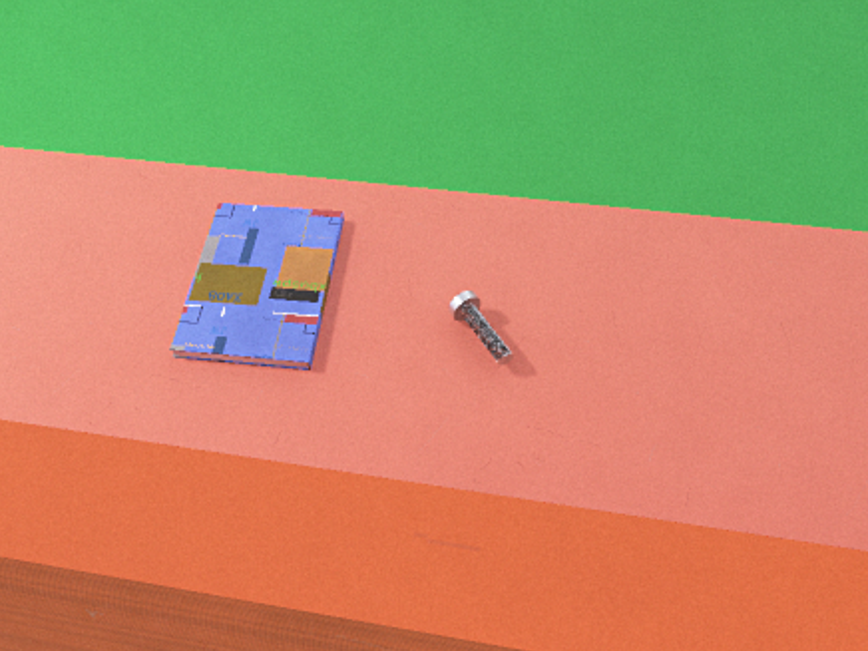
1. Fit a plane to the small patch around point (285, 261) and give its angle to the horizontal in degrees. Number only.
0
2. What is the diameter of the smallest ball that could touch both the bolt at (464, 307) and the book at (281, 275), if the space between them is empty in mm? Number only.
121
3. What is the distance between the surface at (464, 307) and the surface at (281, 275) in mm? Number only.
185
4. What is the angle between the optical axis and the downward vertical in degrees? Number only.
39
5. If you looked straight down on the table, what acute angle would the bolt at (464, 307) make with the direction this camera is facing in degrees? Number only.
31
